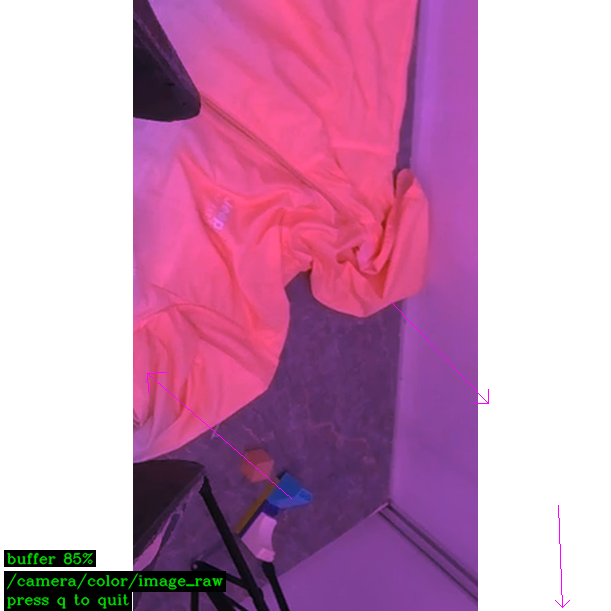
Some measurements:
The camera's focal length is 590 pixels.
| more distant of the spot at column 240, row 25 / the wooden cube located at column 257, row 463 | the wooden cube located at column 257, row 463 |
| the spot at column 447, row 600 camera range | 96.3 centimeters |
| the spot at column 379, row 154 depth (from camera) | 70.9 centimeters |
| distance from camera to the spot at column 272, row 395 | 77.7 centimeters |
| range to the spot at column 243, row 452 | 78.4 centimeters |
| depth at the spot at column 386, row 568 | 101.1 centimeters |
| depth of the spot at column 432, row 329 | 88.3 centimeters |
